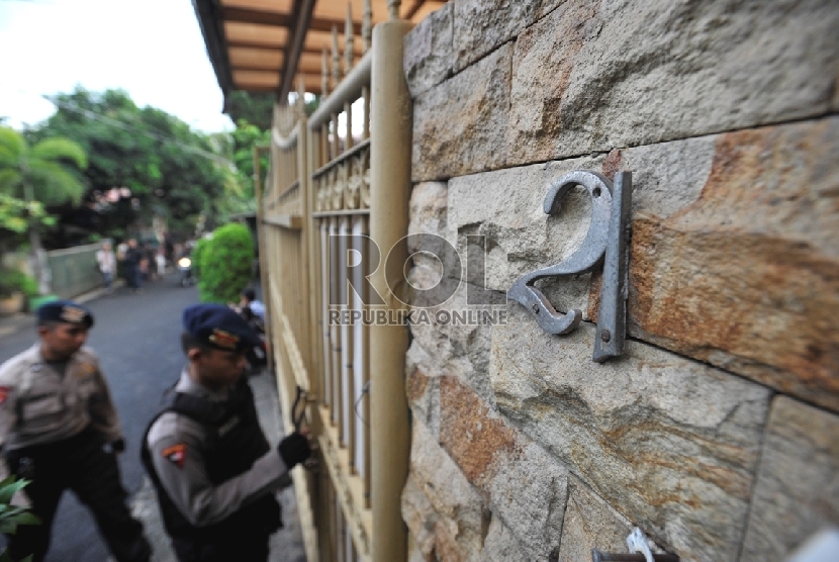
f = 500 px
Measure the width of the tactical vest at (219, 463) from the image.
Roughly 43 cm
